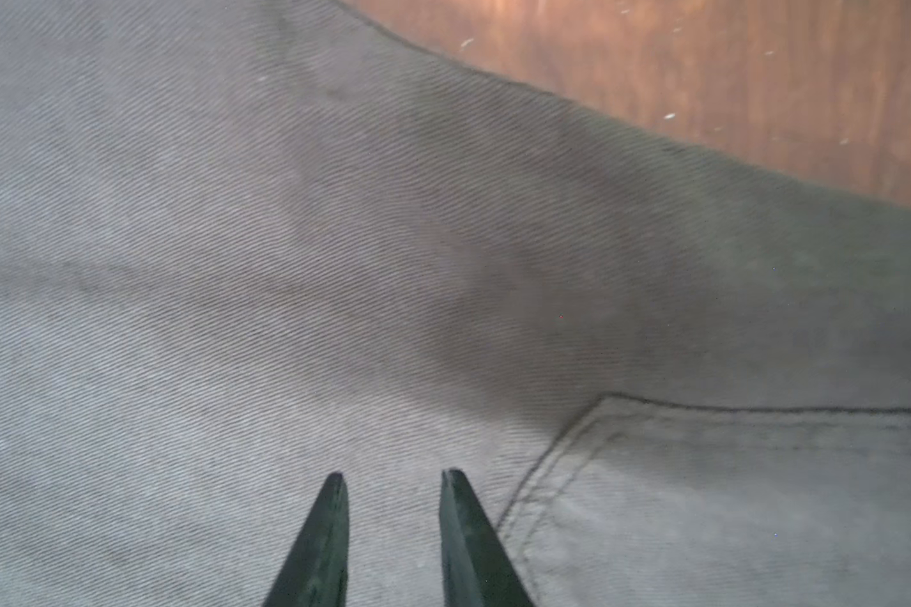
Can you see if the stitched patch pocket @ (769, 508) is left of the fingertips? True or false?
False
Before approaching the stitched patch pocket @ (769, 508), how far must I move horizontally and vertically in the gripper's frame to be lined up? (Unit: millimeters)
It's 107 millimeters right and 29 millimeters down in the gripper's frame.
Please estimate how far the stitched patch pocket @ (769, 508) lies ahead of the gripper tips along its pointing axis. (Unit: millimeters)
I'd say 16 millimeters.
